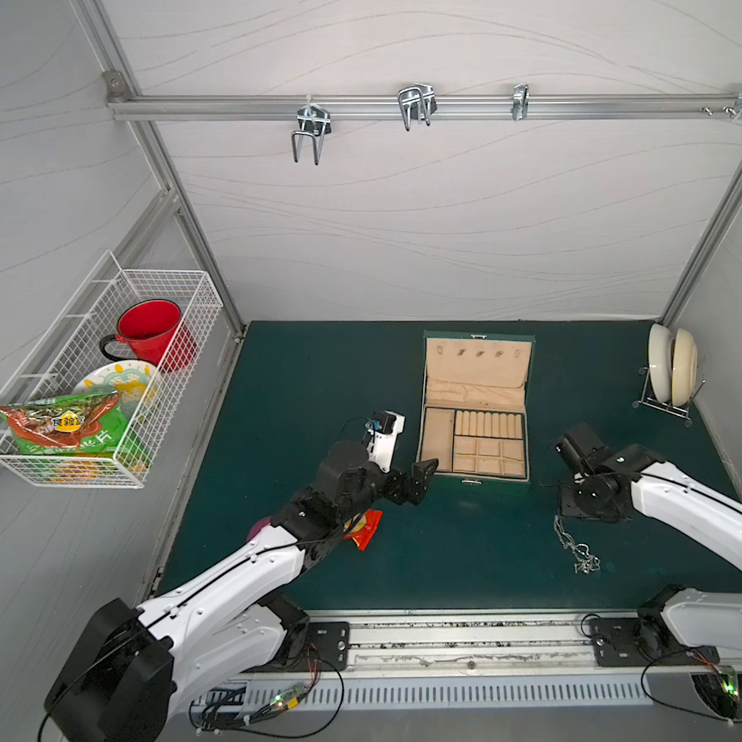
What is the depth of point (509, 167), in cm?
92.5
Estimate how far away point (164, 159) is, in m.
0.89
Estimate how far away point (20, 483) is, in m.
0.58
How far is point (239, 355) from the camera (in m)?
1.17
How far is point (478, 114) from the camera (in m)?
0.81
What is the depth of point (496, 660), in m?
0.74
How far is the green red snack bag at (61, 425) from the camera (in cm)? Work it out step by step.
Endpoints: (59, 396), (63, 454)
Actual size ≈ 7.2 cm
Apparent size = √((63 − 59)² + (454 − 396)²) = 58 px
Focal length ≈ 450 px
Distance from the camera = focal length × actual size ÷ apparent size = 450 × 7.2 ÷ 58 = 55.9 cm
